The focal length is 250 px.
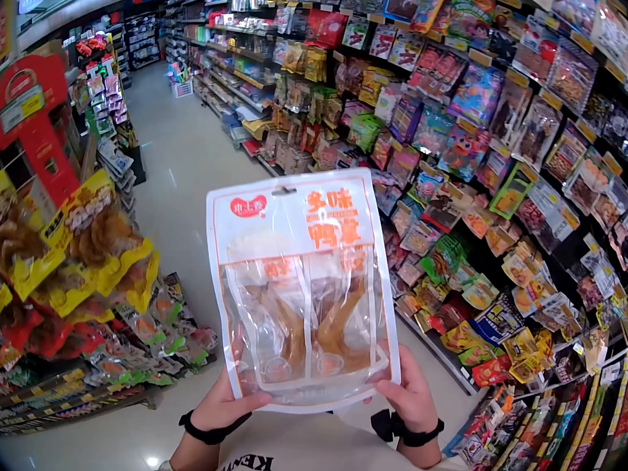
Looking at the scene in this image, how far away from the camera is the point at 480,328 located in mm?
1052

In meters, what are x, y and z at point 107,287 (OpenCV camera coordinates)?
(-0.419, 0.110, 0.378)

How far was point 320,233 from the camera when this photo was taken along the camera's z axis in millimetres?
266

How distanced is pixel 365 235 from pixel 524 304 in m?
1.088

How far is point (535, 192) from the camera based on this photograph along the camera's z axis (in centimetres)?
71.3

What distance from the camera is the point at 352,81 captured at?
1250 mm

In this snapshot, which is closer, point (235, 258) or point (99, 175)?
point (235, 258)

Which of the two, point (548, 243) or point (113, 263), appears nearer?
point (113, 263)

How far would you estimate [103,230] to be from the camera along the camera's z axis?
0.341 meters

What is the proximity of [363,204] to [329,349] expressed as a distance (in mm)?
163

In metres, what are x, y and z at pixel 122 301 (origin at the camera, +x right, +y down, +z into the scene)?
(-0.485, 0.171, 0.487)

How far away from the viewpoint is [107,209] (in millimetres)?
335

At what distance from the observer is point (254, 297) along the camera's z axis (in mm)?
252

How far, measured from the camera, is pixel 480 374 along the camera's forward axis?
1110 mm

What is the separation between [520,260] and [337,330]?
3.349ft

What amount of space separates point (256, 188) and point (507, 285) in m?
1.394

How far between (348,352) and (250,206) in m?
0.190

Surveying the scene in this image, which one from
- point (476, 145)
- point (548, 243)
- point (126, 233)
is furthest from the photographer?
point (476, 145)

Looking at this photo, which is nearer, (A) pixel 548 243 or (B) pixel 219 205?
(B) pixel 219 205

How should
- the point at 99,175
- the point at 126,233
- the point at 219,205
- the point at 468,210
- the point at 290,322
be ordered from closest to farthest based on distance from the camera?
1. the point at 290,322
2. the point at 219,205
3. the point at 99,175
4. the point at 126,233
5. the point at 468,210

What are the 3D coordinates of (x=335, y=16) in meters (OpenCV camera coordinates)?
(0.125, -1.183, 0.975)

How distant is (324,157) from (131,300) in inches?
56.36

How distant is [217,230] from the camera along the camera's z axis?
0.875 feet
